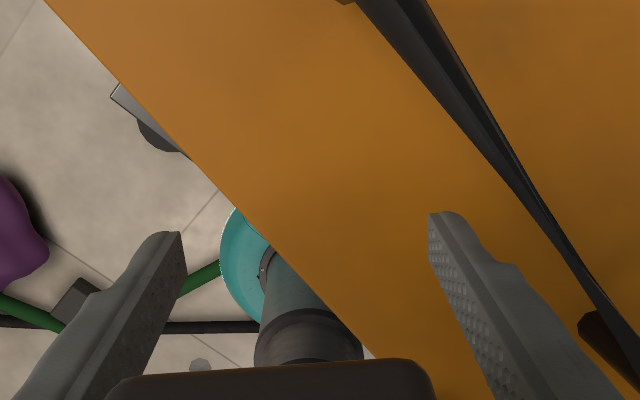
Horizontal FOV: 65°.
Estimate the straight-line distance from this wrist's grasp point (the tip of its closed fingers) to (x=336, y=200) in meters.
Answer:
0.050

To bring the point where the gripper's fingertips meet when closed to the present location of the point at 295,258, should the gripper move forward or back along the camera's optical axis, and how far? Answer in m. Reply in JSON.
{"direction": "forward", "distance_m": 0.055}

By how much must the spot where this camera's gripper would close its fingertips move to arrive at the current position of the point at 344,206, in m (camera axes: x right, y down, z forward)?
(0.015, -0.012, 0.048)

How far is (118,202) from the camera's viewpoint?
133.3cm

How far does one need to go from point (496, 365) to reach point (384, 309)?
0.428 ft

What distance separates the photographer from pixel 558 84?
203 mm

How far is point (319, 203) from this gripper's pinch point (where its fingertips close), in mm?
49

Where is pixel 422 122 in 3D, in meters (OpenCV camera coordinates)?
(0.042, -0.032, 0.205)

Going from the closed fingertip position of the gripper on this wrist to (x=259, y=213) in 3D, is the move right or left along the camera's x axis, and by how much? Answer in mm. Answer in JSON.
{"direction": "left", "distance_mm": 21}

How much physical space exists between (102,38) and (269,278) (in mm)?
718

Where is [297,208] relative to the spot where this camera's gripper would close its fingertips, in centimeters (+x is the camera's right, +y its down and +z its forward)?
(-0.5, -1.1, 4.7)

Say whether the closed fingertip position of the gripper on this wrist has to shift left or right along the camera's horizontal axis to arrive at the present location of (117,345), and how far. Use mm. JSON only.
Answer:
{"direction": "left", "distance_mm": 40}

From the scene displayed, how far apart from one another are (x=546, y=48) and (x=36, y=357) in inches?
66.66

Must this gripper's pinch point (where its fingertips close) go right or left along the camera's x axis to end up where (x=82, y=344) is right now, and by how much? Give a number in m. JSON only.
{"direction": "left", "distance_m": 0.046}

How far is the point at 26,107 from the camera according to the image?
1.241 metres

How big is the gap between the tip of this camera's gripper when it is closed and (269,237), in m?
0.054

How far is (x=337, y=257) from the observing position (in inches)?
8.79

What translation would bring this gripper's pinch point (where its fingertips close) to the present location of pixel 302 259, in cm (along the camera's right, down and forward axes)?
(-0.3, 1.2, 5.5)

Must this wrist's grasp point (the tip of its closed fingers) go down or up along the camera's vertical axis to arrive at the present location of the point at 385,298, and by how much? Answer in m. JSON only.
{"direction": "down", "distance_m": 0.030}

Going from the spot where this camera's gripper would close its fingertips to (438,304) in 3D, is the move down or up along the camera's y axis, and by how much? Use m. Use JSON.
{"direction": "down", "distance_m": 0.034}
